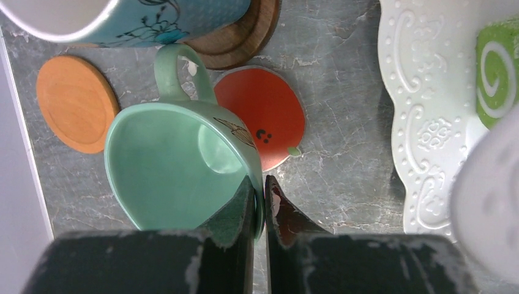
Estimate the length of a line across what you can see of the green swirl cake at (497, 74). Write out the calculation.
Real size ≈ 4.7 cm
Opposite edges: (497, 22), (497, 120)
Size in the image = 120 − 22 = 98 px
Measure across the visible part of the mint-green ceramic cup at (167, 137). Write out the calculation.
Real size ≈ 7.1 cm
Opposite edges: (108, 132), (254, 145)
Size in the image = √((254 − 108)² + (145 − 132)²) = 147 px
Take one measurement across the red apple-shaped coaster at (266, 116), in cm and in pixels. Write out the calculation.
Real size ≈ 7.5 cm
Opposite edges: (238, 70), (294, 155)
Size in the image = √((294 − 238)² + (155 − 70)²) = 102 px
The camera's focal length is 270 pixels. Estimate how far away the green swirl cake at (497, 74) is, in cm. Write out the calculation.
Depth = focal length × real size / size in the image = 270 × 4.7 / 98 = 12.9 cm
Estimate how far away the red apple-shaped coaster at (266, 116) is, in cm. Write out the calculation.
Depth = focal length × real size / size in the image = 270 × 7.5 / 102 = 19.9 cm
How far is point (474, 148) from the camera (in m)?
0.156
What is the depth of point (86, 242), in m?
0.034
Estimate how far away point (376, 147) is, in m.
0.182
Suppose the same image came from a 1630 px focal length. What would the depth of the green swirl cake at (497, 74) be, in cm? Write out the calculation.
Depth = focal length × real size / size in the image = 1630 × 4.7 / 98 = 78.2 cm
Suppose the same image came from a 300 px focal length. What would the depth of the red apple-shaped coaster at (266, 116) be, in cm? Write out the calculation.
Depth = focal length × real size / size in the image = 300 × 7.5 / 102 = 22.1 cm
